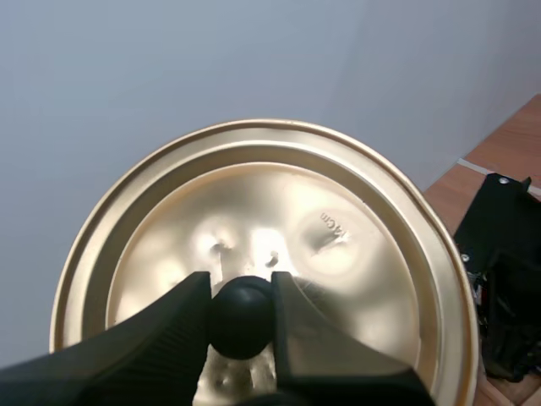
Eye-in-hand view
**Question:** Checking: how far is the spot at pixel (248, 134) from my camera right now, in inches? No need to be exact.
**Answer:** 6 in or so.

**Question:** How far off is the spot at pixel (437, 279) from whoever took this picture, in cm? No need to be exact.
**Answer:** 12 cm or so.

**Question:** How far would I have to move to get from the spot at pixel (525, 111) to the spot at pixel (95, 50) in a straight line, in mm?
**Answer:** ~737 mm

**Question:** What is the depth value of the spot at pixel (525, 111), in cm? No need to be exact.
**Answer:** Its depth is about 64 cm.

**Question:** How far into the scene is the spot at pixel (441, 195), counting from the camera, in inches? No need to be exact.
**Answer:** Close to 24 in.

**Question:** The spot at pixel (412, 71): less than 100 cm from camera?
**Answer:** yes

